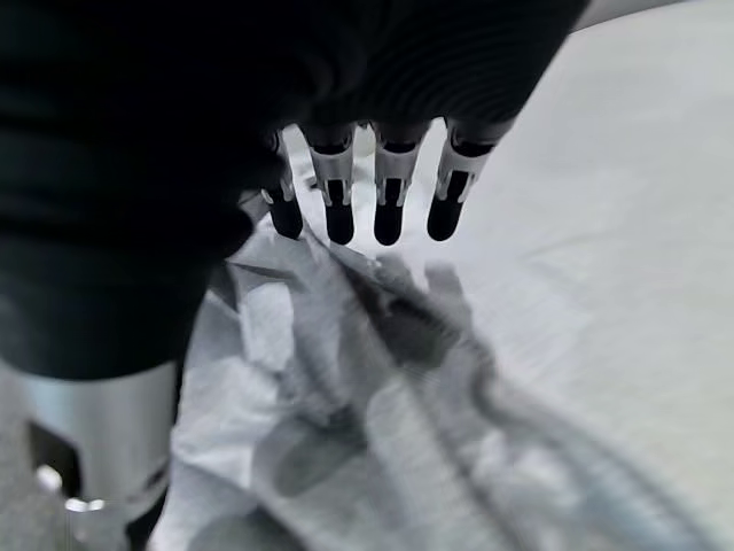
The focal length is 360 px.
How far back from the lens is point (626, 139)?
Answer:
328 millimeters
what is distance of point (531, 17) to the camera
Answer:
62 millimeters
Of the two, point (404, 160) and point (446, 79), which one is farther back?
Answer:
point (404, 160)
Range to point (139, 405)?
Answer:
68 millimeters
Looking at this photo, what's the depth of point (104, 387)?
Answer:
64 millimeters
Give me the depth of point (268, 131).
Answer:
61 millimeters
